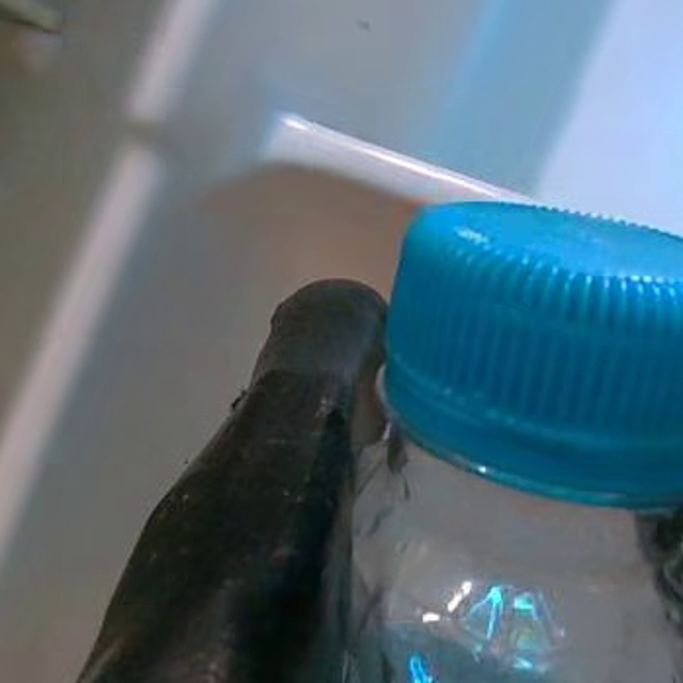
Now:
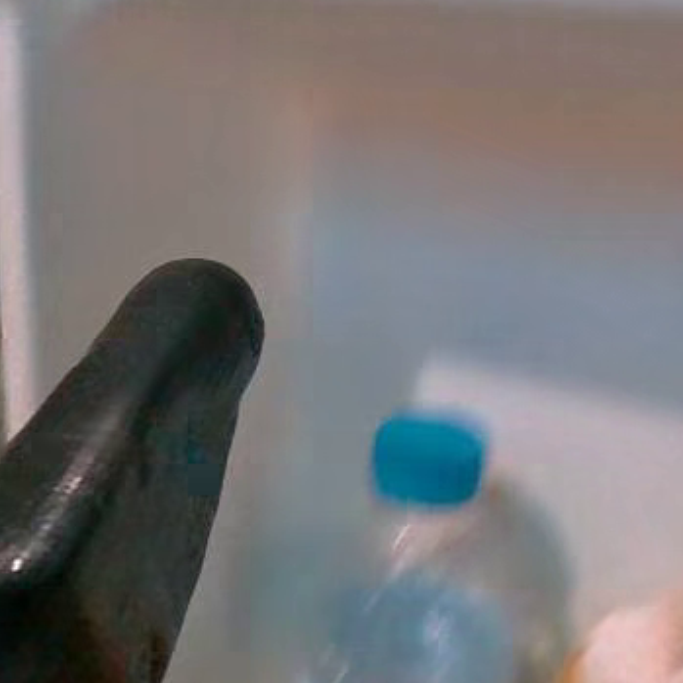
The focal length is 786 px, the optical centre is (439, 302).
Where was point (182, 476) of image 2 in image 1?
on the gripper
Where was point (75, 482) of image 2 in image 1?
on the gripper
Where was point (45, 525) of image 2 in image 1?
on the gripper
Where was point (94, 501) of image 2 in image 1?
on the gripper
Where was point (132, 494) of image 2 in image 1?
on the gripper
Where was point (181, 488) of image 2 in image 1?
on the gripper
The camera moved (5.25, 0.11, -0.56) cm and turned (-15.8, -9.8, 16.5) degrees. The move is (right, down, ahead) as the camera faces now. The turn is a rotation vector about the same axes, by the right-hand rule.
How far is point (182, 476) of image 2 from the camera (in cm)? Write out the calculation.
Same point in image 1: it moves with the camera, so can't triangulate
Depth by eye ≈ 7.5 cm
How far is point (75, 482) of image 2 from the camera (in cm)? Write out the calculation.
Same point in image 1: it moves with the camera, so can't triangulate
Depth by eye ≈ 6.0 cm
